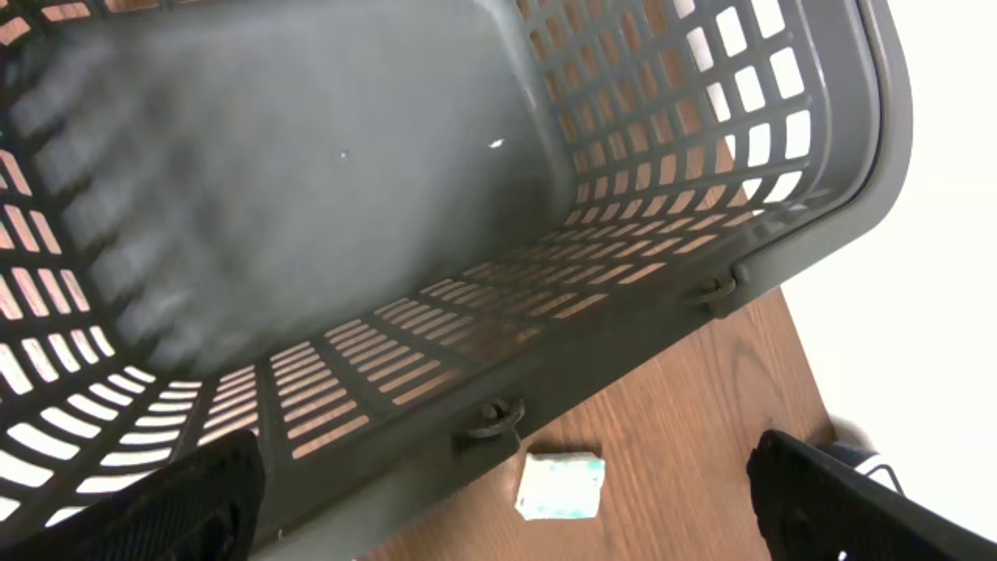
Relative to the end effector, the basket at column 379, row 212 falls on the left.
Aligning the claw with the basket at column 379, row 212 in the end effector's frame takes 9.4 cm left and 5.2 cm down.
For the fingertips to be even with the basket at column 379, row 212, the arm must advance 30.4 cm.
